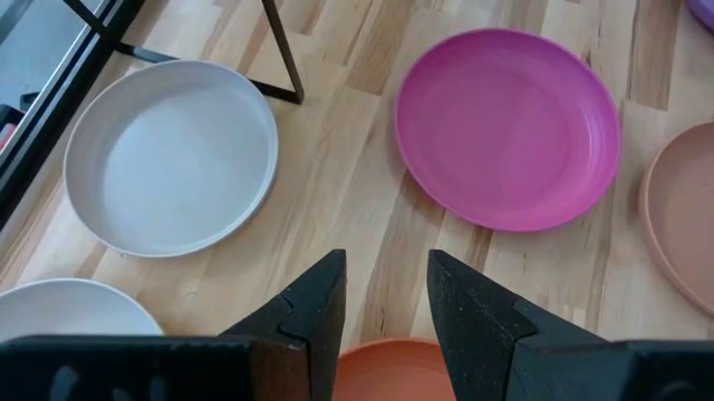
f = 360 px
Work out which of the spot at pixel (x=248, y=179) and the spot at pixel (x=336, y=284) is closer to the camera. Tell me briefly.
the spot at pixel (x=336, y=284)

what is distance of the spot at pixel (x=182, y=262) to the camera
I need it in inches. Tell me briefly.
Close to 12.1 in.

Camera distance of the spot at pixel (x=684, y=332) in inches? Tell me briefly.
I'd say 11.4 in.

Quick one: depth of the spot at pixel (x=697, y=285) in inches? Tell me briefly.
The spot at pixel (x=697, y=285) sits about 11.8 in away.

What distance is the spot at pixel (x=646, y=166) from the camera at in inches? Tell me briefly.
It's roughly 13.0 in from the lens.

Depth estimate for the spot at pixel (x=601, y=246), please. I need it in inches. Tell me briefly.
I'd say 12.2 in.

